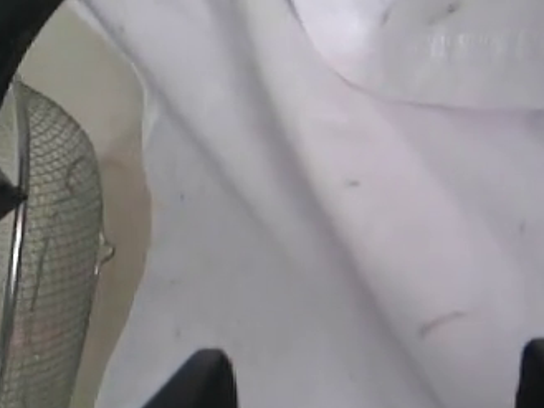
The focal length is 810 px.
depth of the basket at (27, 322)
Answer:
47.6 centimeters
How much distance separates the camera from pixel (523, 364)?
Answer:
11.0 centimeters
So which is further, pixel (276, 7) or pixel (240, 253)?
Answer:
pixel (240, 253)
